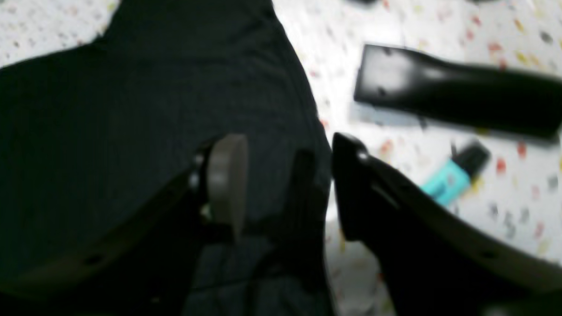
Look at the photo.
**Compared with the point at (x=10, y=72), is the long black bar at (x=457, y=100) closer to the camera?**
Yes.

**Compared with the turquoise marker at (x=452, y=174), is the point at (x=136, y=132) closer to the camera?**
No.

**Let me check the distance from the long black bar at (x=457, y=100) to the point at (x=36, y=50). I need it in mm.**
484 mm.

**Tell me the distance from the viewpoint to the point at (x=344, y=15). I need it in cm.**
27.6 cm.

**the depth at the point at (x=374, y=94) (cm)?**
23.3 cm.

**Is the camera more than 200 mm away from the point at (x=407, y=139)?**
Yes.

